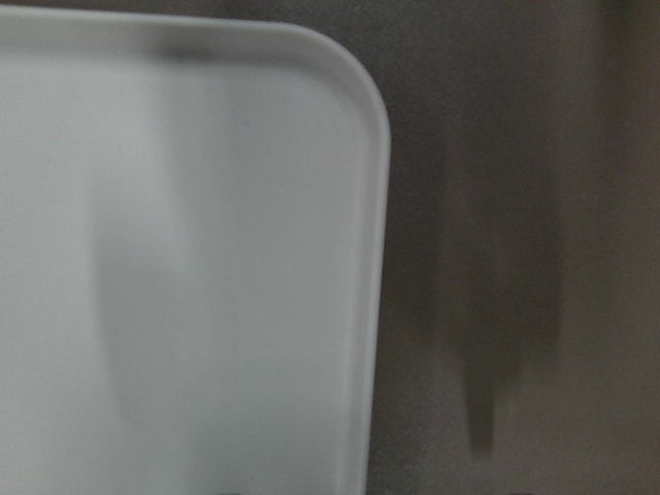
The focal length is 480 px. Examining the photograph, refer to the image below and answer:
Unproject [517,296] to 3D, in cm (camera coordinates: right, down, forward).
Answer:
(6.3, 1.7, 16.2)

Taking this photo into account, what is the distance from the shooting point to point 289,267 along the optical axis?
158mm

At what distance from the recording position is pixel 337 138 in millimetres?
155

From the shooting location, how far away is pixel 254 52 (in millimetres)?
149

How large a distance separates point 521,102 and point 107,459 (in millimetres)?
182

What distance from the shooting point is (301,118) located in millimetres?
154

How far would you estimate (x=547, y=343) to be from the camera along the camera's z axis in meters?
0.164

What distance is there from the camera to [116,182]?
0.154 meters

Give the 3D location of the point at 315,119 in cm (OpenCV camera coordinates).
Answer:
(-0.5, -4.1, 15.4)

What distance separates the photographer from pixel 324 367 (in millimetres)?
163

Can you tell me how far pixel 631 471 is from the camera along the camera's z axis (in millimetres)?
169

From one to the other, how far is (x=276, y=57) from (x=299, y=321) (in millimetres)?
85

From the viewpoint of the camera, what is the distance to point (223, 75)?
0.499 feet

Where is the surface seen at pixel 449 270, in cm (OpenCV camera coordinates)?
(4.0, 0.8, 16.1)

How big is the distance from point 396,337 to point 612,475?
9.3 centimetres

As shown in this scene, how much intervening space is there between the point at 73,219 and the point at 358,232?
0.093m

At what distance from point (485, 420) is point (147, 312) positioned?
121 mm

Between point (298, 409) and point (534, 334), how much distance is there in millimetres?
85
